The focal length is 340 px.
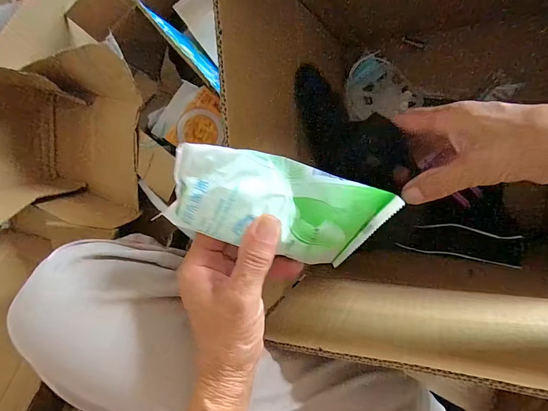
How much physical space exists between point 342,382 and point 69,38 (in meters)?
0.670

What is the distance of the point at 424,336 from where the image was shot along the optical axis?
29.5 cm

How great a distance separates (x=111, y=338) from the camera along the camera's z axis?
259 millimetres

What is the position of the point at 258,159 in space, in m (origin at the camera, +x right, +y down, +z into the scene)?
(-0.011, -0.032, 0.232)

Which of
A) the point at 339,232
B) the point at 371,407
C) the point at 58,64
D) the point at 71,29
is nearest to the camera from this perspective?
the point at 339,232

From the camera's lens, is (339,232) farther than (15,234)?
No

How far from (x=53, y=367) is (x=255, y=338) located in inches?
6.18

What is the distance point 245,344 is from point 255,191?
0.342 ft

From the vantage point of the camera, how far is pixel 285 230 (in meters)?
0.238

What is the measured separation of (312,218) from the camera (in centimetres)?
23.9

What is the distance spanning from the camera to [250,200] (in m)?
0.229

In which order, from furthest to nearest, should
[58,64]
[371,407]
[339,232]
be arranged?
[58,64]
[371,407]
[339,232]

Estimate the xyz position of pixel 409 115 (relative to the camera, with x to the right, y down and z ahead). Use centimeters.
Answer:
(11.3, -7.4, 27.9)

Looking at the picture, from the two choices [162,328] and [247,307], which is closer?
[247,307]

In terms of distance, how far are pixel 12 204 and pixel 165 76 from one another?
0.354m

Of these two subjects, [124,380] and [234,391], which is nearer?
[234,391]

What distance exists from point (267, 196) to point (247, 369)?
0.121 m

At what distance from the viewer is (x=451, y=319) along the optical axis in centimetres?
30.8

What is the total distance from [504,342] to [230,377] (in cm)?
22.2

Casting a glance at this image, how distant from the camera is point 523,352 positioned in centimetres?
26.2

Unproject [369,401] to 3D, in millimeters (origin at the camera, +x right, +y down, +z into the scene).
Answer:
(88, 181, 311)

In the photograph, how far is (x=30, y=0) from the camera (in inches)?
20.09

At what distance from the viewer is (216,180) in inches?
8.65
